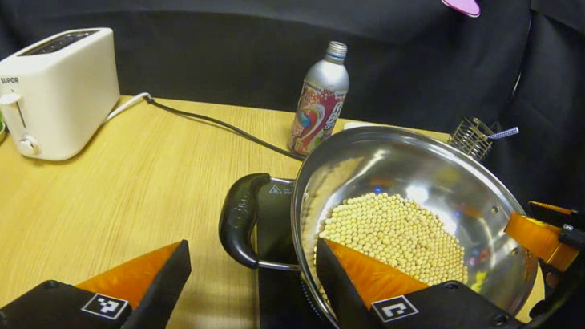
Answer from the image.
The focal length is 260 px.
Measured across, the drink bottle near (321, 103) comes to 5.9cm.
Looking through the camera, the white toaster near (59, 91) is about 22.9cm away.
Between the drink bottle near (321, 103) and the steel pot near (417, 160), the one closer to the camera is the steel pot.
